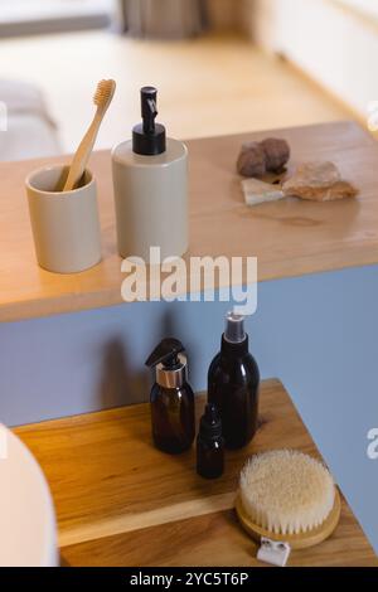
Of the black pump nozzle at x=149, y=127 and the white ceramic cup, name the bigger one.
The white ceramic cup

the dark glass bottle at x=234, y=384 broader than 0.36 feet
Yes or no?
No

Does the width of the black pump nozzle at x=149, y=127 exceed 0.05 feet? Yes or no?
Yes

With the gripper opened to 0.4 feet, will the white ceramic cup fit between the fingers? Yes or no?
Yes

